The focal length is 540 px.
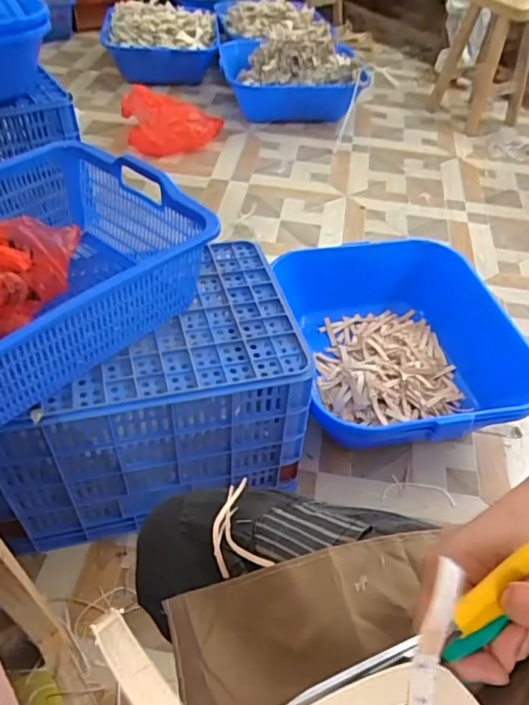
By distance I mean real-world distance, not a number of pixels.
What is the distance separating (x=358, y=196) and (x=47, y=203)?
1258 mm

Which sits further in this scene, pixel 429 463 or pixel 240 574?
pixel 429 463

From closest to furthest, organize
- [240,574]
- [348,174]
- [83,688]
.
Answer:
[240,574] < [83,688] < [348,174]

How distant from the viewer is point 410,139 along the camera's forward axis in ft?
7.826

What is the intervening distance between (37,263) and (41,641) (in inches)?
22.97

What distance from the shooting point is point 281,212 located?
1939 mm

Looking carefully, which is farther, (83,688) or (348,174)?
(348,174)

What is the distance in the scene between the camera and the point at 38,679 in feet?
2.701

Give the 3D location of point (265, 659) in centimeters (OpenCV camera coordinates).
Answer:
(0.1, 24.6, 40.6)

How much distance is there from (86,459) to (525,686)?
74.9 centimetres

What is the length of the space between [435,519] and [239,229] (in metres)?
1.192

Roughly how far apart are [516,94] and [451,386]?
68.12 inches

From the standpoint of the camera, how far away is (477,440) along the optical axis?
1264mm

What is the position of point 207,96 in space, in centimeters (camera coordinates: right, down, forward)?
(-24.8, -108.7, 252.3)

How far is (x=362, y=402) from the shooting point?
3.993 feet

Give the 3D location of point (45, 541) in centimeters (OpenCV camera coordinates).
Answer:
(-41.6, 36.1, 99.1)

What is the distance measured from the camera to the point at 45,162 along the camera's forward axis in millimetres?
996

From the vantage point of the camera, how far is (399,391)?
4.109 ft

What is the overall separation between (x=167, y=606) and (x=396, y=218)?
5.695 ft

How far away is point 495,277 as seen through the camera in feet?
5.628

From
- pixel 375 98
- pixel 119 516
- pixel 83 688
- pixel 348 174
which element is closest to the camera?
pixel 83 688

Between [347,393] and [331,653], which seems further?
[347,393]

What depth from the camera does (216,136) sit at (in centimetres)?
226.4
